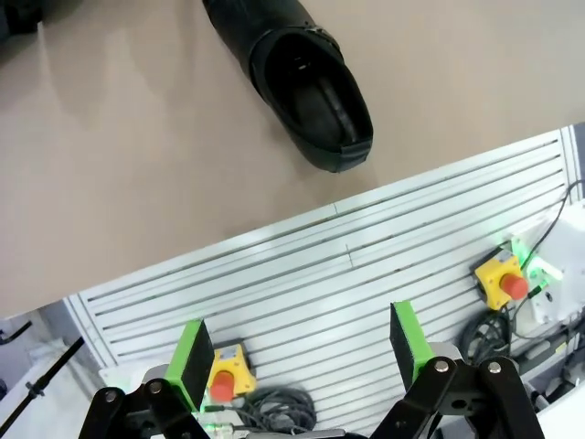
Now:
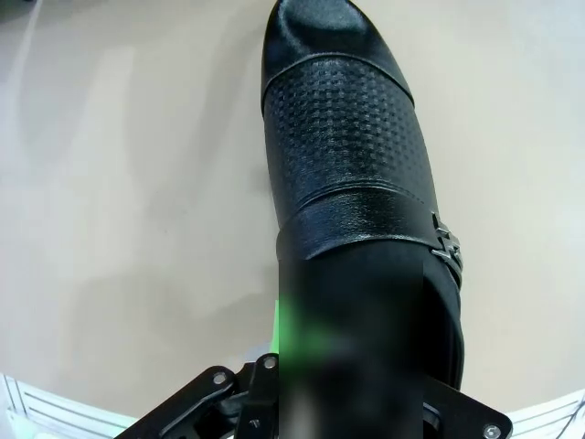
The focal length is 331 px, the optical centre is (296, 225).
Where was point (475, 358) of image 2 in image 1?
[406, 116]
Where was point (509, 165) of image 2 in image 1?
out of view
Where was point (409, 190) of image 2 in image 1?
[285, 15]
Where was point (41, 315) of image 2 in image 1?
[120, 208]
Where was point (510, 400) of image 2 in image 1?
[458, 145]
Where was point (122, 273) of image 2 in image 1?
[167, 145]
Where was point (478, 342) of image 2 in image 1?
[402, 104]
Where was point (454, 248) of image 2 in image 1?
[320, 29]
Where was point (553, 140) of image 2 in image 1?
out of view
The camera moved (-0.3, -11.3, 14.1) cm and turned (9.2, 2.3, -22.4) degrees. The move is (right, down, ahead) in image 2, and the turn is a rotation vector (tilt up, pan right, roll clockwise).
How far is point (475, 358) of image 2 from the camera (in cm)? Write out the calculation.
Same point in image 1: (406, 116)
Lens distortion: too large to triangulate
Estimated depth ~ 21.2 cm
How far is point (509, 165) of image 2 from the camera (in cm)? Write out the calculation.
Same point in image 1: out of view, so can't triangulate
Estimated depth ~ 20.0 cm
